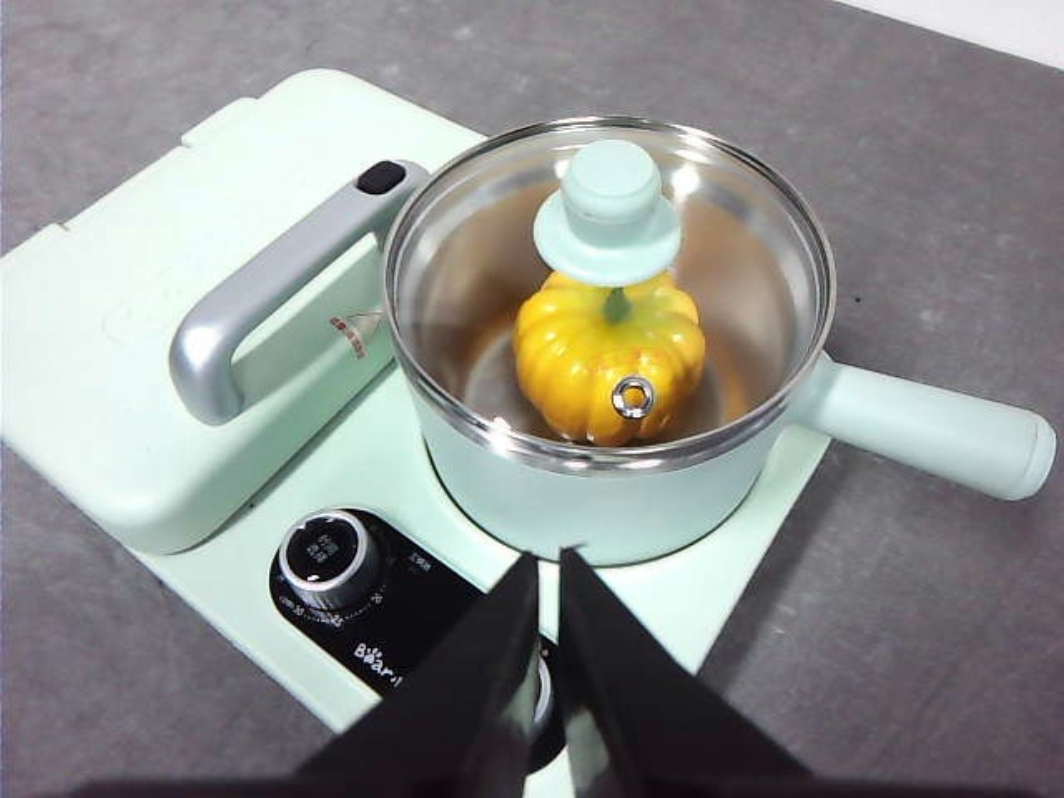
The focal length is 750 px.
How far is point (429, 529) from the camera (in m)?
0.308
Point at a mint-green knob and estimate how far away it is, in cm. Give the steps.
Location: (607, 228)
Opposite edges: (577, 278), (654, 161)
Size in the image = √((654 - 577)² + (278 - 161)²) = 140 px
Physical size ≈ 4.3 cm
Depth = focal length · physical size / size in the image = 750 · 4.3 / 140 = 23.0 cm
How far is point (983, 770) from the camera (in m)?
0.305
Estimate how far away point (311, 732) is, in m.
0.318
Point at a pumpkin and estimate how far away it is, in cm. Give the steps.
Location: (592, 344)
Opposite edges: (516, 359), (704, 359)
Size in the image = 704 - 516 = 188 px
Physical size ≈ 7.6 cm
Depth = focal length · physical size / size in the image = 750 · 7.6 / 188 = 30.3 cm
